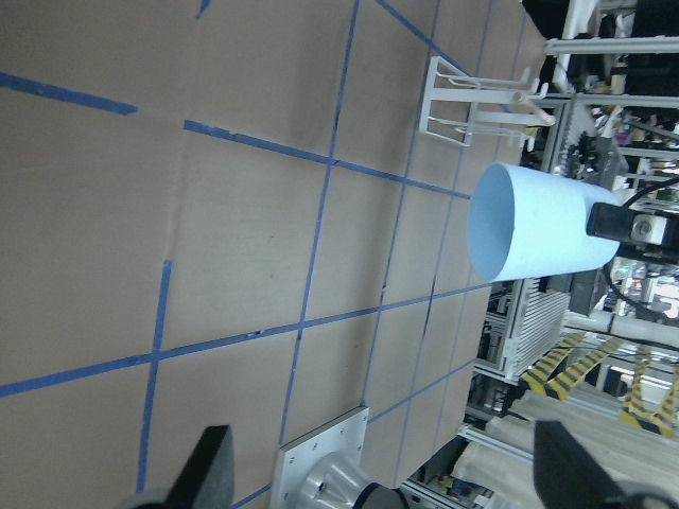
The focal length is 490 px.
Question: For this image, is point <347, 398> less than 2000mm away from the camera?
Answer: Yes.

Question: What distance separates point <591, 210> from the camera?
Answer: Around 408mm.

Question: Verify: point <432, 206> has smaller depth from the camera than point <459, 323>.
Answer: Yes.

